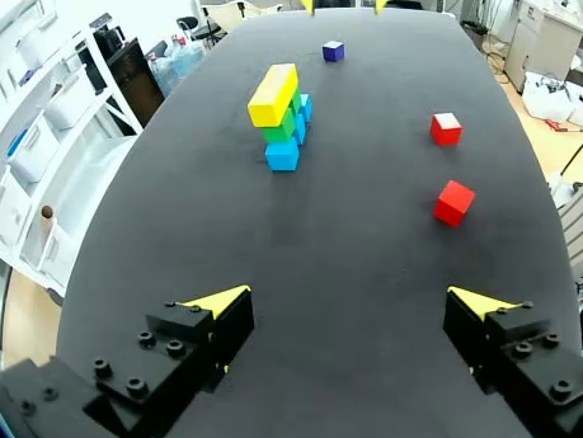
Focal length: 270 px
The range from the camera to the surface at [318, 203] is 290 millimetres.
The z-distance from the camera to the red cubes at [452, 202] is 222 millimetres.
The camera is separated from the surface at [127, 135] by 1700 millimetres.
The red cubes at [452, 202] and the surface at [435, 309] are 104 millimetres apart.
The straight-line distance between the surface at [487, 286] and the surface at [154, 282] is 357 millimetres.
